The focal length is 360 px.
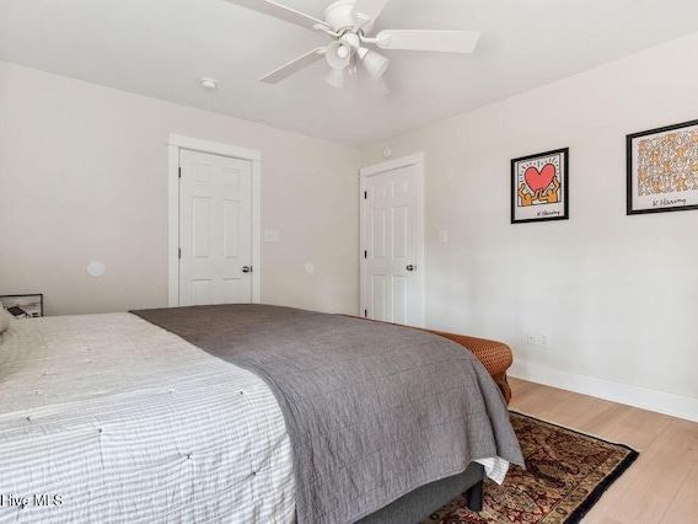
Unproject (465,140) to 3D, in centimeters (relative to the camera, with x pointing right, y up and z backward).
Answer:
(109, 113, -340)

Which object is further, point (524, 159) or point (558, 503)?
point (524, 159)

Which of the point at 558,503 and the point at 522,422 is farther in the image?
the point at 522,422

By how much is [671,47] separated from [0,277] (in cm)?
467

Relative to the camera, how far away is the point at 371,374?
103 cm

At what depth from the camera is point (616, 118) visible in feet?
8.35

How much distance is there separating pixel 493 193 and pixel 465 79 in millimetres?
986

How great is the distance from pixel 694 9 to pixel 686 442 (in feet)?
7.74

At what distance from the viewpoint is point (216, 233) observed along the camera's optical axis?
339 cm

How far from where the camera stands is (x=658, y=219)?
2374mm

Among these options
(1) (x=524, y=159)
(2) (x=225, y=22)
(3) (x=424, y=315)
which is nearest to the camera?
(2) (x=225, y=22)

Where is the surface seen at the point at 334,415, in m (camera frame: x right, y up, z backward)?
(-0.04, -0.38, -0.90)

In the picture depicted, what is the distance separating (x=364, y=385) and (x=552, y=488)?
117 centimetres

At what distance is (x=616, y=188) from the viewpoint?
100 inches

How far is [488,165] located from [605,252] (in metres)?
1.17

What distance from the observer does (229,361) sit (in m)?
1.06

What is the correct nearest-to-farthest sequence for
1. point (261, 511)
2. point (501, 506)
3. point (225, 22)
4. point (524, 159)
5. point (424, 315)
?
point (261, 511), point (501, 506), point (225, 22), point (524, 159), point (424, 315)

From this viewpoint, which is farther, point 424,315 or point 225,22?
point 424,315

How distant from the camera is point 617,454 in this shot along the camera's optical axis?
1814 mm

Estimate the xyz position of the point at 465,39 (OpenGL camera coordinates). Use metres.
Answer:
(0.56, 1.07, -1.75)

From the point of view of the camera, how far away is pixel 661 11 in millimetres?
2036

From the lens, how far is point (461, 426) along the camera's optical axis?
1.16 meters

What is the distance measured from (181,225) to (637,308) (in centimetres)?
356
